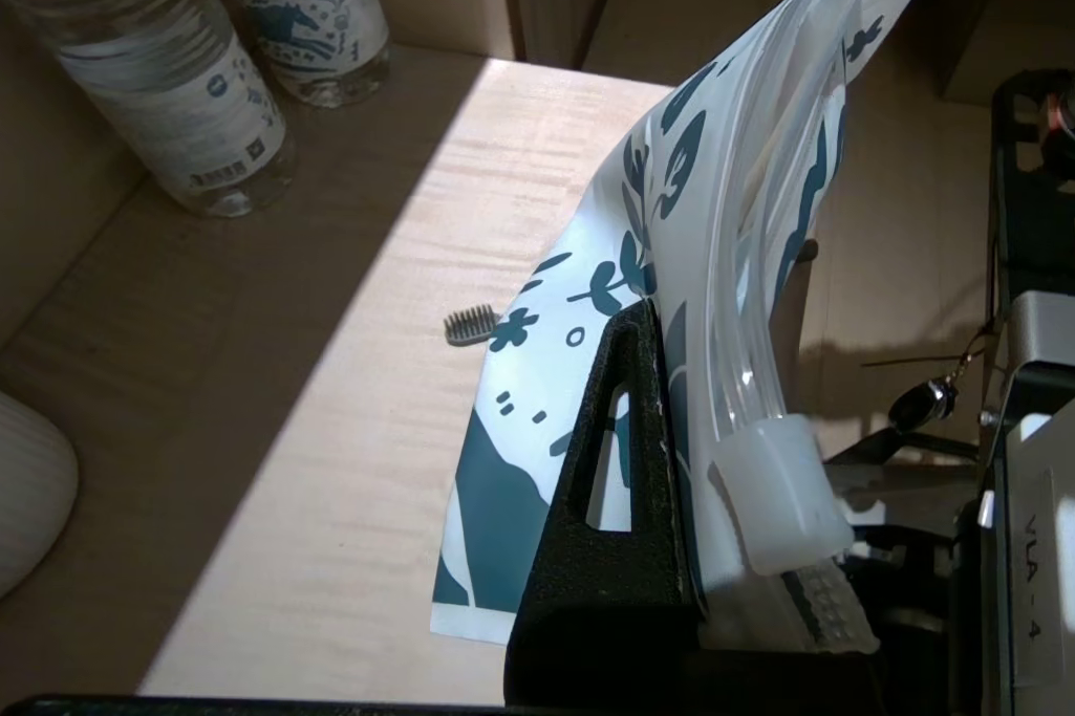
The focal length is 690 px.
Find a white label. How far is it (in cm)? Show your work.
Location: (203, 127)
Edges: (126, 139), (240, 45)
Size in pixels = √((240 − 126)² + (139 − 45)²) = 148 px
Actual size ≈ 6.7 cm
Distance from the camera = focal length × actual size / size in pixels = 690 × 6.7 / 148 = 31.2 cm
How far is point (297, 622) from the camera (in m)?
0.256
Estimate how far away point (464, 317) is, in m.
0.315
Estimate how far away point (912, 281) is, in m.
1.267
